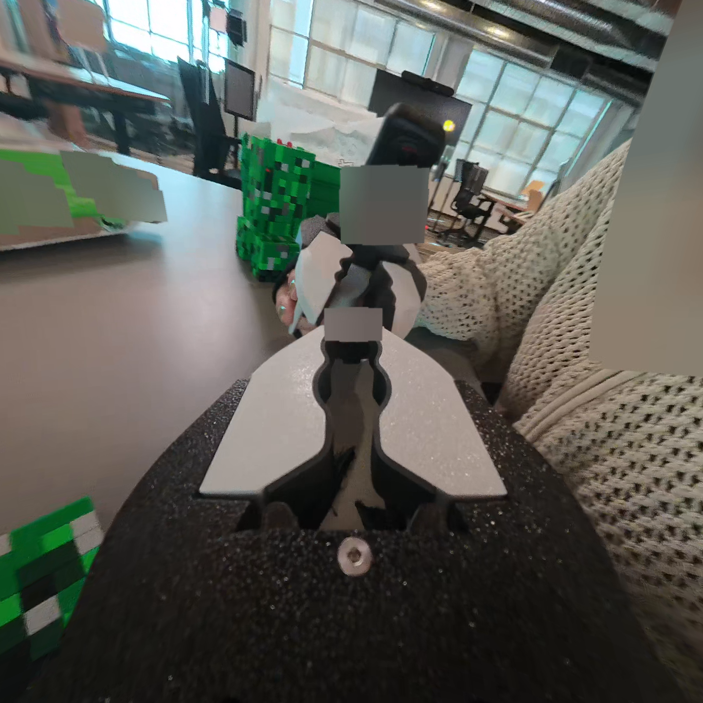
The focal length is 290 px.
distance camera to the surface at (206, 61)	1557 mm.
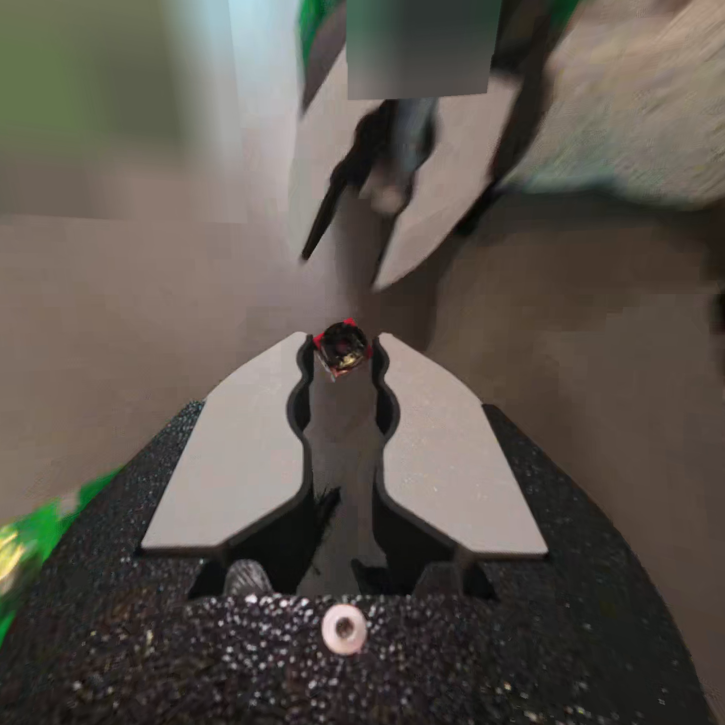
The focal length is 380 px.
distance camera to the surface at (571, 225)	261 mm.
